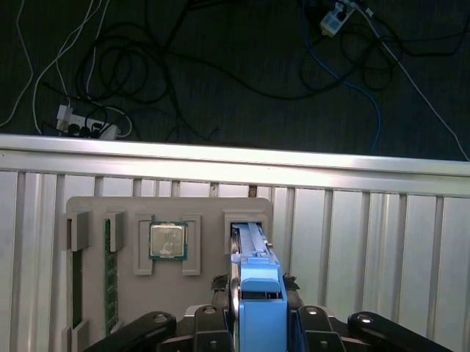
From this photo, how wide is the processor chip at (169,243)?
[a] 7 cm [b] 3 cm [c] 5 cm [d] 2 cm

b

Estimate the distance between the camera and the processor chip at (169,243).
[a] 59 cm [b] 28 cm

b

